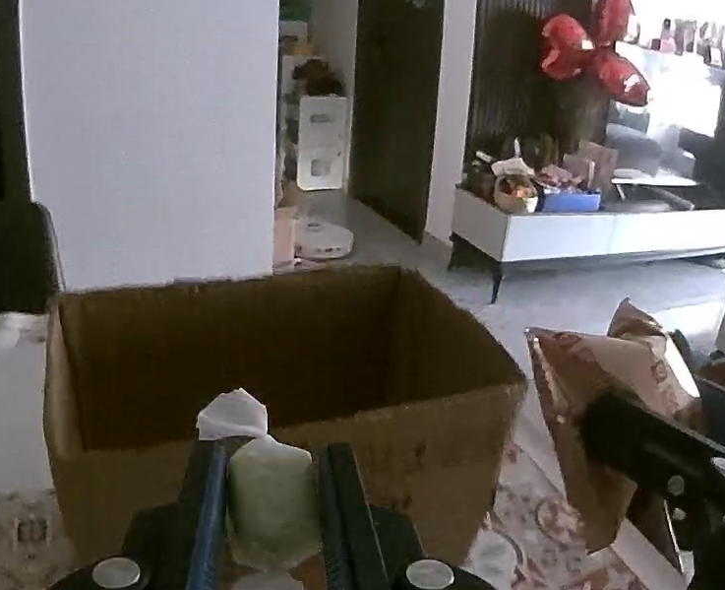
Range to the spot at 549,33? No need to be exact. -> Roughly 94 inches.
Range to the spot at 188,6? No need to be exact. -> Roughly 47 inches.
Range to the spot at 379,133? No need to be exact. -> Roughly 130 inches.
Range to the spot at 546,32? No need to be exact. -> Roughly 94 inches.
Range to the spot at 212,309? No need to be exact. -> Roughly 14 inches.
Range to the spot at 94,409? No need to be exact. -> Roughly 14 inches.
